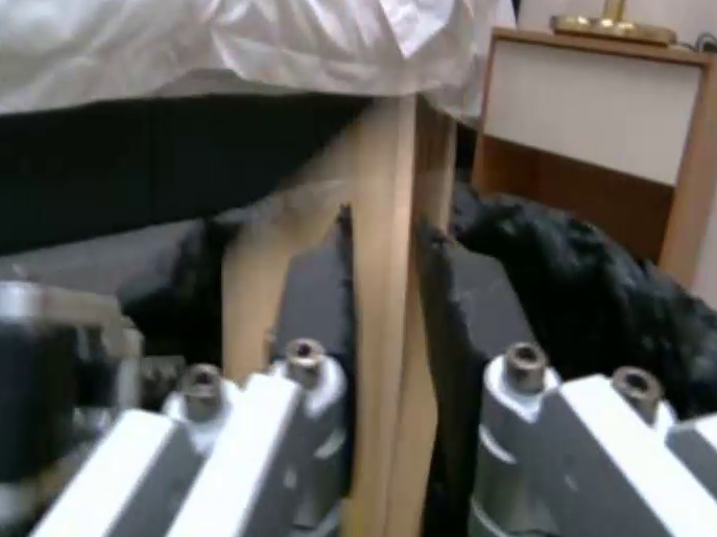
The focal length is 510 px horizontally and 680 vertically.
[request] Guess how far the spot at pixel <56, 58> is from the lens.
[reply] 504 mm.
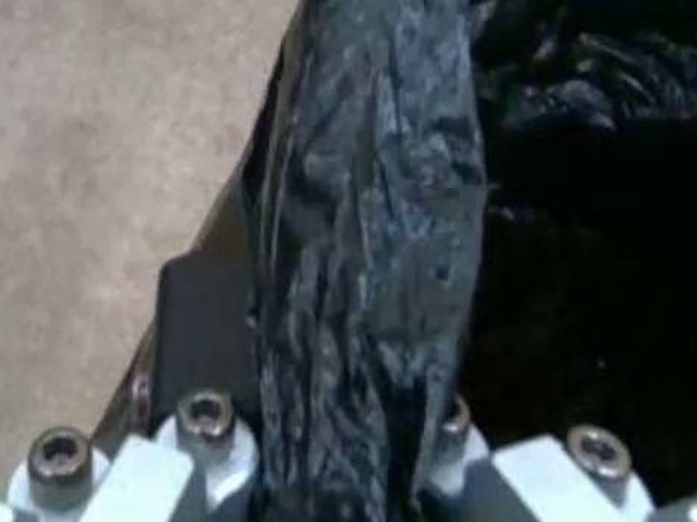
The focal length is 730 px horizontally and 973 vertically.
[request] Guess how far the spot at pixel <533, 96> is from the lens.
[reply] 200 mm.
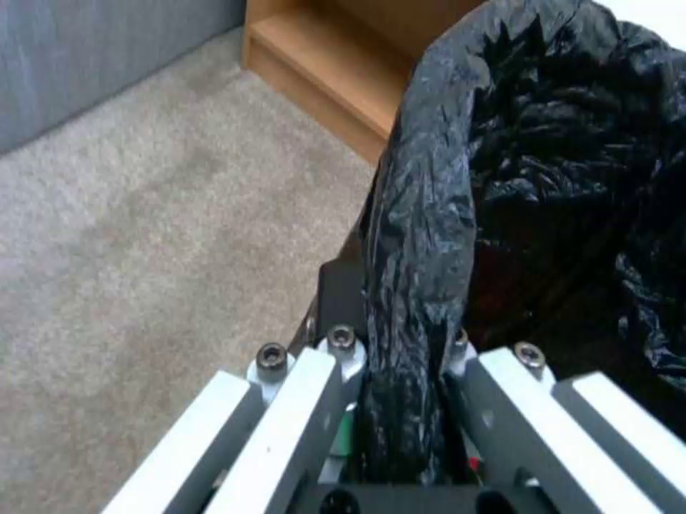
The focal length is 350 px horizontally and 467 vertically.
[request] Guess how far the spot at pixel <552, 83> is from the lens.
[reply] 155 mm.
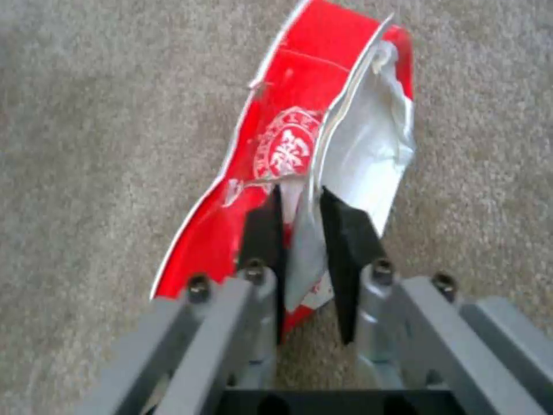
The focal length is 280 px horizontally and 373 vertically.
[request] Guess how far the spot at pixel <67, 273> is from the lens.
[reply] 188 mm.
